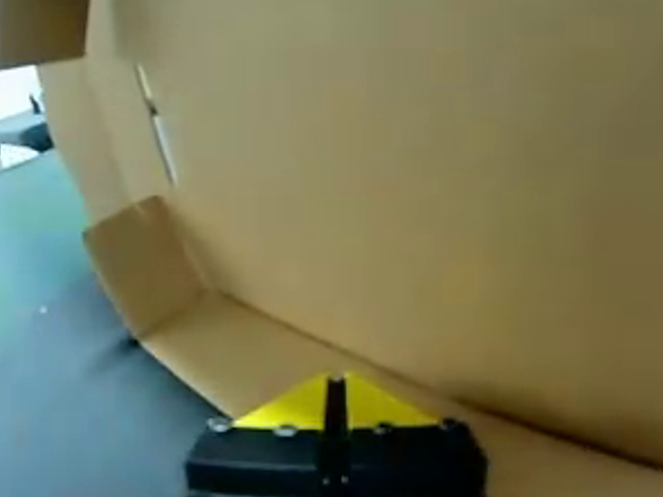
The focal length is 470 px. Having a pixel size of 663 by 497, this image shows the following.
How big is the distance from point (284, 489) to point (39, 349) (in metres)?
0.14

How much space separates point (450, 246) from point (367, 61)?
0.136ft

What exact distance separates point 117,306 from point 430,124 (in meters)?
0.13

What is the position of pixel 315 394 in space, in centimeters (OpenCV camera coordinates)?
(-0.4, 3.6, 11.2)

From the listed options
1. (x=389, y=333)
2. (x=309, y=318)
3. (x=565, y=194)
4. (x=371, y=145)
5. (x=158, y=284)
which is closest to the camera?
(x=565, y=194)

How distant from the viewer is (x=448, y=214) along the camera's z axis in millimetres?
93

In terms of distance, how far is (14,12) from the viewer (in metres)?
0.12

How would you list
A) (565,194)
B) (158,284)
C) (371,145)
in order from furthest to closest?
(158,284) → (371,145) → (565,194)

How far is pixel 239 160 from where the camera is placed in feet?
0.43

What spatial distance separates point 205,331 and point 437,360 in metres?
0.09

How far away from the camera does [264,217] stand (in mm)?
136

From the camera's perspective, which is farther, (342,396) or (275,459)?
(342,396)

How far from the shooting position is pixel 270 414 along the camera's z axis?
0.10 m

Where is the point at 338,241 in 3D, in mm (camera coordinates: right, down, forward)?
(2, -2, 119)

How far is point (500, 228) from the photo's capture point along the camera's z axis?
8.6cm

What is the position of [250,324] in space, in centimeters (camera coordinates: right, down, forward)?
(-2.8, 2.7, 16.4)

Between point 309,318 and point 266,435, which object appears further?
point 309,318

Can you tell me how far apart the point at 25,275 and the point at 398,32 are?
23.9cm

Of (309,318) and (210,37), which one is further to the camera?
(309,318)

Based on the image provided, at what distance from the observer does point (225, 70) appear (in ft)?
0.39

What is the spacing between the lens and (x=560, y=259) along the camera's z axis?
8.0 cm

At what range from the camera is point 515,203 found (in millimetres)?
81

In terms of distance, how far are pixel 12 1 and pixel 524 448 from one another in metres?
0.21
